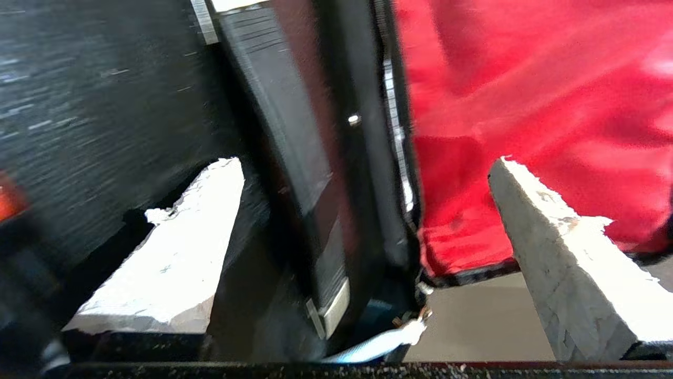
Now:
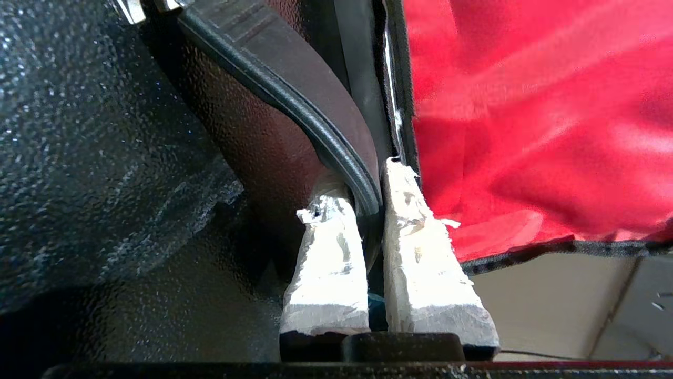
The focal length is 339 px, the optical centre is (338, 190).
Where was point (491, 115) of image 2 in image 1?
[550, 150]
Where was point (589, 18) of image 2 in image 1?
[647, 68]
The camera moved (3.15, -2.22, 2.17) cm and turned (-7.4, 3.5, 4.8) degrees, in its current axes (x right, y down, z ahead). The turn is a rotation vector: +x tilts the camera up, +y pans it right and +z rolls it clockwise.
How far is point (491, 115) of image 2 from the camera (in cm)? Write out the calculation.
Same point in image 1: (550, 150)
Lens distortion: small
Without the rotation = (550, 150) rotated by (7.4, -3.5, -4.8) degrees = (522, 90)
Disparity in x = 522 − 491 = 31 px
Pixels from centre = 522 − 338 = 184 px
Depth = (focal length × move right − pixels from centre × move ahead) ÷ disparity = (339 × 3.15 − 184 × 2.17) ÷ 31 = (1067.85 − 399.28) ÷ 31 = 668.57 ÷ 31 = 21.6 cm
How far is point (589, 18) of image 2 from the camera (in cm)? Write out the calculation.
Same point in image 1: (647, 68)
Lens distortion: small
Without the rotation = (647, 68) rotated by (7.4, -3.5, -4.8) degrees = (615, -2)
Disparity in x = 615 − 589 = 26 px
Pixels from centre = 615 − 338 = 277 px
Depth = (focal length × move right − pixels from centre × move ahead) ÷ disparity = (339 × 3.15 − 277 × 2.17) ÷ 26 = (1067.85 − 601.09) ÷ 26 = 466.76 ÷ 26 = 18.0 cm
